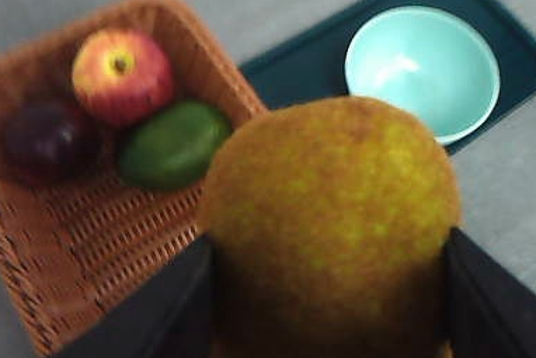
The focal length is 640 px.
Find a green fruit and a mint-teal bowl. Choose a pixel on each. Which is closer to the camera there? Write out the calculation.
Green fruit: at (173, 143), depth ≈ 44.3 cm
Mint-teal bowl: at (421, 69), depth ≈ 55.0 cm
Compare the depths: 44.3 < 55.0
Closer to the camera: green fruit
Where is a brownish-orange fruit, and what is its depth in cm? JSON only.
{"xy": [329, 237], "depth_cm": 10.3}
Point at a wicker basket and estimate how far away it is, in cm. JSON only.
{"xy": [55, 223], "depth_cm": 45.7}
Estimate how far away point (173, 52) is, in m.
0.51
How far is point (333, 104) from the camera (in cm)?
12.5
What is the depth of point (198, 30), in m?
0.49
